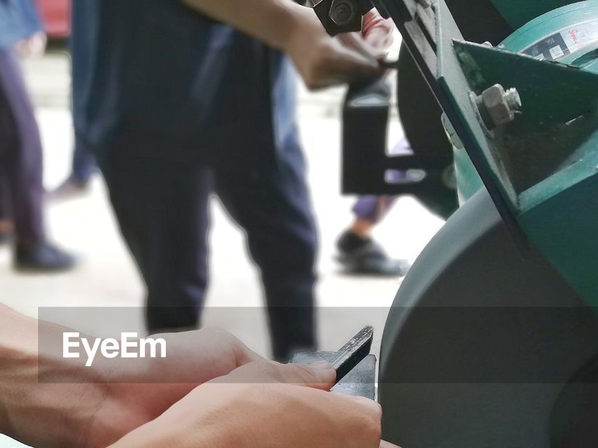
Does the black shoe at pixel (368, 258) have a width larger than 0.044 m? Return a boolean.
true
